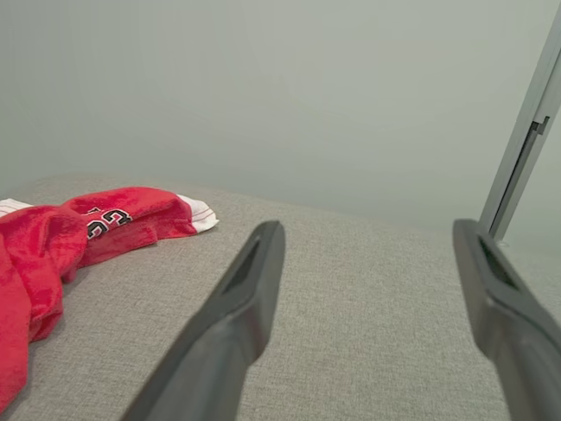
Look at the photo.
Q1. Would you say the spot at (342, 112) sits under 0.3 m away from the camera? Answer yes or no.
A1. No

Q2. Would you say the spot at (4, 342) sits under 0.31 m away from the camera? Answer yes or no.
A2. Yes

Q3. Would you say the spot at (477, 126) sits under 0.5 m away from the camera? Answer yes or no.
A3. No

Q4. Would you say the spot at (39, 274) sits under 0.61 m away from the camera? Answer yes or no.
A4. Yes

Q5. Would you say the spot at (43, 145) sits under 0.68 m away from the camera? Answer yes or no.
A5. No

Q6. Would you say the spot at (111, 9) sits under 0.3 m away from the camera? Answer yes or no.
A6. No

